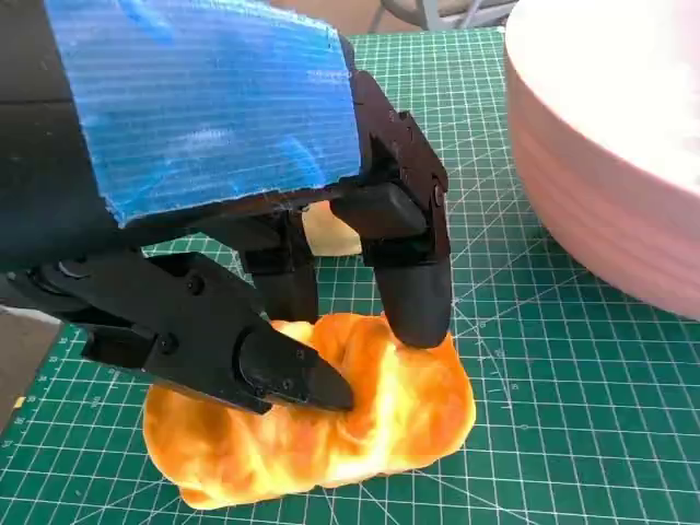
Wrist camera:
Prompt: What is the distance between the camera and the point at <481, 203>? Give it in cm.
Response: about 24 cm

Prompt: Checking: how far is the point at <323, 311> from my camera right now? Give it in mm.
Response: about 208 mm

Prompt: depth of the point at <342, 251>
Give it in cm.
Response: about 22 cm

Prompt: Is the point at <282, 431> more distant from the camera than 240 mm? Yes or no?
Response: no

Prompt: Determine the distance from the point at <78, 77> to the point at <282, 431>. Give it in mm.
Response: about 107 mm

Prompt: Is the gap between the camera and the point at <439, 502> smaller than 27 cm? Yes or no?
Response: yes

